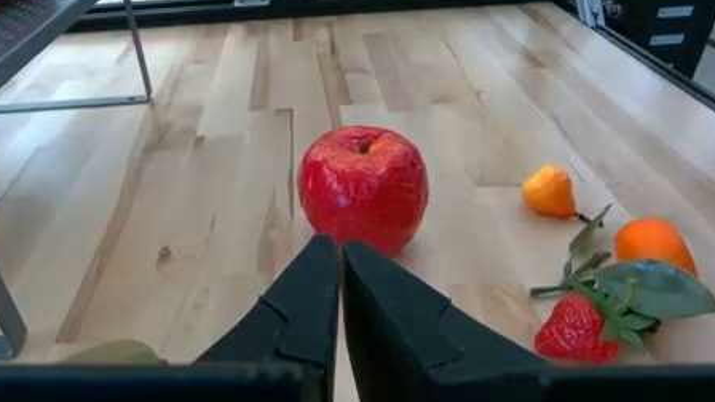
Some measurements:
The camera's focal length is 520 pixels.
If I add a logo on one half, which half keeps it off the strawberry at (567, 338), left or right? left
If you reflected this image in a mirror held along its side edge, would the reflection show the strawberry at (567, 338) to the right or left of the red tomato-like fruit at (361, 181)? left
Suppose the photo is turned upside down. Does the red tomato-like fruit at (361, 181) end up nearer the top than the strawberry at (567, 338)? no
